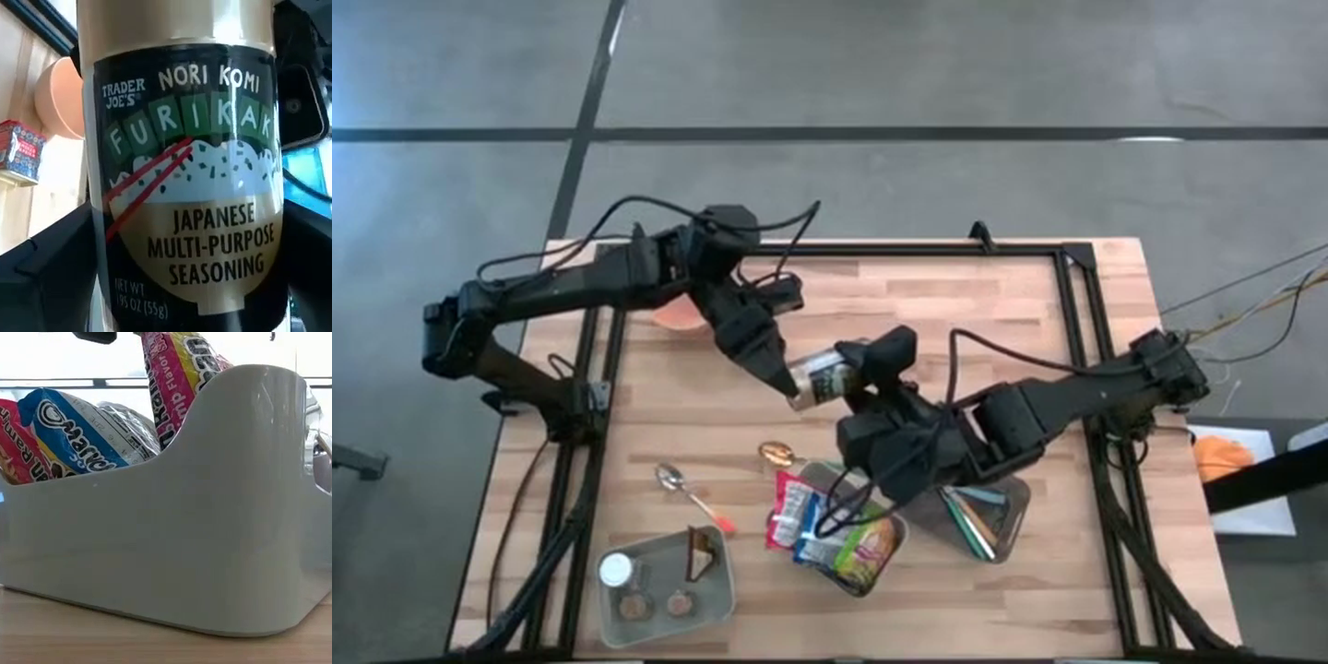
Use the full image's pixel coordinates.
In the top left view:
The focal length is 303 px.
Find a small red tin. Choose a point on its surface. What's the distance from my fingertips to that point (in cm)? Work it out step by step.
Where the fingertips would meet: pixel (192, 215), depth: about 10.9 cm
Small red tin: pixel (16, 150), depth: about 42.7 cm
Ahead = object depth - fingertip depth = 42.7 - 10.9 = 31.8 cm
Right of the fingertips: about -22.0 cm
Down from the fingertips: about -3.7 cm
Straight-line distance = sqrt(ahead^2 + right^2 + down^2) = sqrt(31.8^2 + (-22.0)^2 + (-3.7)^2) = 38.8 cm
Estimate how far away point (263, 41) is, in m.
0.078
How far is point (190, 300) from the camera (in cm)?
7.4
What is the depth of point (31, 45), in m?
0.549
